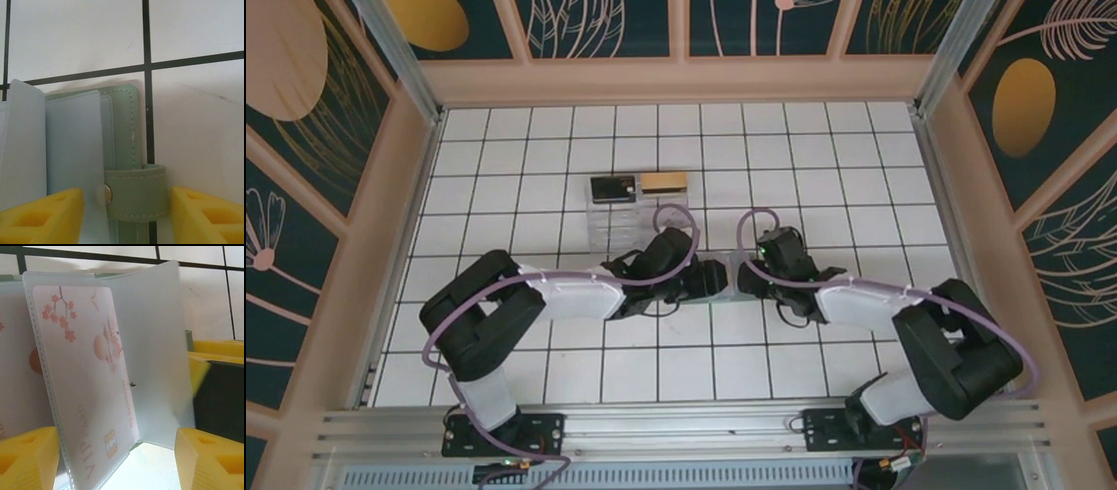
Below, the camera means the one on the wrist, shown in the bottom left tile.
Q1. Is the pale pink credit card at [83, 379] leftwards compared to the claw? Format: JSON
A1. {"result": true}

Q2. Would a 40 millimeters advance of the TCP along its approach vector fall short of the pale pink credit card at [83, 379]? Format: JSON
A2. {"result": false}

